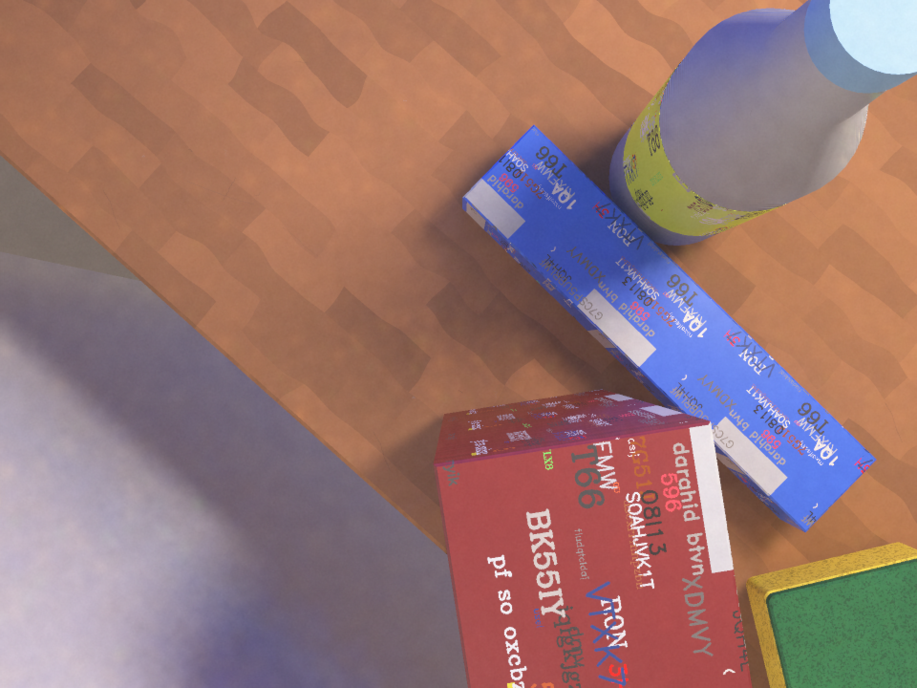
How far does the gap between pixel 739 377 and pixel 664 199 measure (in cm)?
9.0

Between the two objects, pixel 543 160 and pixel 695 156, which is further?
pixel 543 160

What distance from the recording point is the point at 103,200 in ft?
1.51

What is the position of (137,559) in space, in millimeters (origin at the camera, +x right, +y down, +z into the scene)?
(-137, 92, 443)

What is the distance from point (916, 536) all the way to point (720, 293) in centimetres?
13.8

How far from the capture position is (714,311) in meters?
0.42

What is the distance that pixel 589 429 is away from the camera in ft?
0.94

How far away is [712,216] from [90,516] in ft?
0.93

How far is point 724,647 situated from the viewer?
26.0 cm

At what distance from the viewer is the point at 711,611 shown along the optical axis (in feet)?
0.85

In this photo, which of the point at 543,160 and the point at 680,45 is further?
the point at 680,45

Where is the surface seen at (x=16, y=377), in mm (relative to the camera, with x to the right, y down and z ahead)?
(-221, 17, 520)

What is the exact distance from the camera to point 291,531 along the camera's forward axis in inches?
26.12

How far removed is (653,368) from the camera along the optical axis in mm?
424

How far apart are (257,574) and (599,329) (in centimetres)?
23.8

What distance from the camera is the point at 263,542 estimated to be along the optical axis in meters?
0.60

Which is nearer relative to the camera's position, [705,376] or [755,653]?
[705,376]
